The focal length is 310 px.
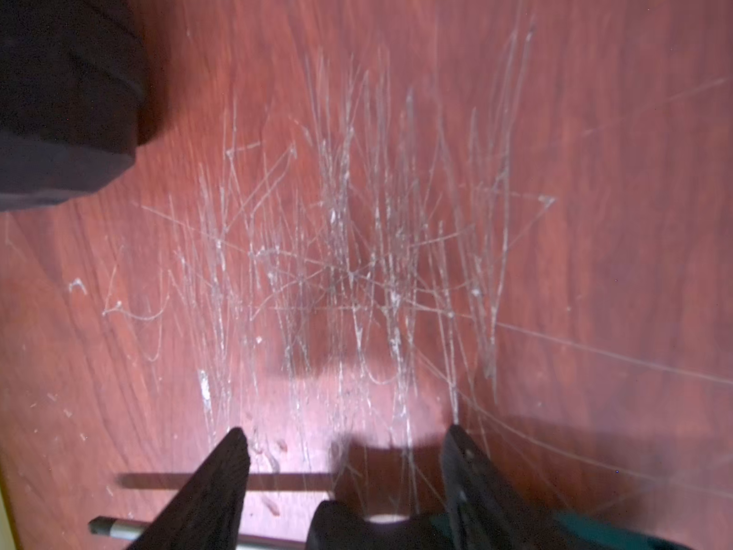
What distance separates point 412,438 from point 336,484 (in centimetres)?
3.4

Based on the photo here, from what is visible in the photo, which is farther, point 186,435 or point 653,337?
point 186,435

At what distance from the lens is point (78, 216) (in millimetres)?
112

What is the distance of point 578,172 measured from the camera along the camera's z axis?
0.087 meters

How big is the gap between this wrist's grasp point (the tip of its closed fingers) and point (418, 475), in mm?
33

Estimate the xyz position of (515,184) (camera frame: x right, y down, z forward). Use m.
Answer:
(0.041, -0.024, 0.089)

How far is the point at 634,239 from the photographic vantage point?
0.088m

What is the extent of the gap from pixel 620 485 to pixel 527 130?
0.104m

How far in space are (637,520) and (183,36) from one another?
0.203 meters

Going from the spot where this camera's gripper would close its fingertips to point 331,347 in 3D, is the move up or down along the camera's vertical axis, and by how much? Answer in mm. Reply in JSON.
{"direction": "up", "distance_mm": 26}

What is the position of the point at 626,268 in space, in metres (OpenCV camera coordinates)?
(0.071, -0.002, 0.089)

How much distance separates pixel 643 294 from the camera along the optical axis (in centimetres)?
9.0

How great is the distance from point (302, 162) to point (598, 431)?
11.8 centimetres

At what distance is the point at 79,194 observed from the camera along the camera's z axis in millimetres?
96

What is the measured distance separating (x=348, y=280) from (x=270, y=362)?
40 millimetres

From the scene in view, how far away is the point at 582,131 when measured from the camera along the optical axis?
0.279 feet

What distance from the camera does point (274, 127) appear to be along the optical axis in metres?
0.095

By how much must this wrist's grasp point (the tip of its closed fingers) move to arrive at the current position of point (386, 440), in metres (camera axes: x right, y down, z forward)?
(0.013, 0.004, 0.012)

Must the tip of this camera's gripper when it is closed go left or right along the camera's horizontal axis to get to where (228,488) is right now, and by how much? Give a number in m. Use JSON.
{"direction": "left", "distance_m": 0.029}

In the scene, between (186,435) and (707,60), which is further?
(186,435)

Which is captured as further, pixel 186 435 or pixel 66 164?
pixel 186 435

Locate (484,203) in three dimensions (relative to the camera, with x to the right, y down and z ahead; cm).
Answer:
(3.4, -1.9, 9.1)

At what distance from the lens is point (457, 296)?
9.6 centimetres

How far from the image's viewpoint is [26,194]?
7.8 cm

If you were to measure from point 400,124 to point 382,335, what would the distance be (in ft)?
0.199
